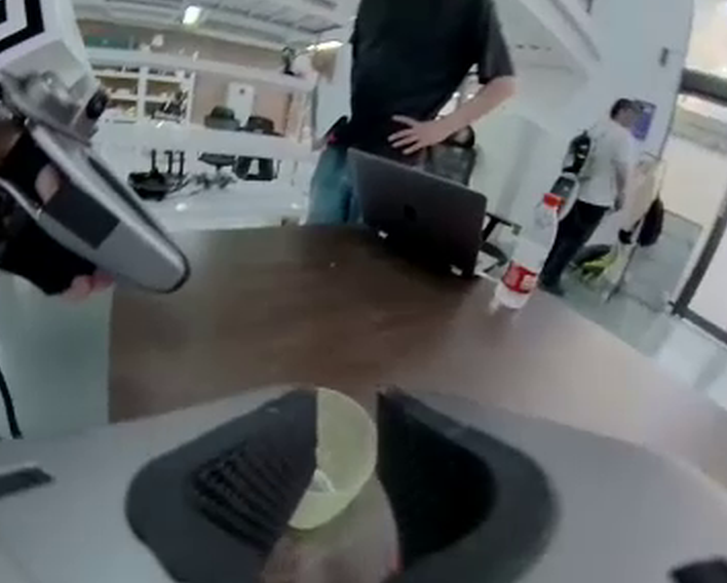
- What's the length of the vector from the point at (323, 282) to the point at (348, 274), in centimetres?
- ~6.0cm
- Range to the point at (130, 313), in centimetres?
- ~34.6cm
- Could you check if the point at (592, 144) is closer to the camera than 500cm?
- yes
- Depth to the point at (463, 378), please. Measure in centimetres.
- ~40.2cm
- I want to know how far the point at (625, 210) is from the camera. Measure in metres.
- ~2.587m
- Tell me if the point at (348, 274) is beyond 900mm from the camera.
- no
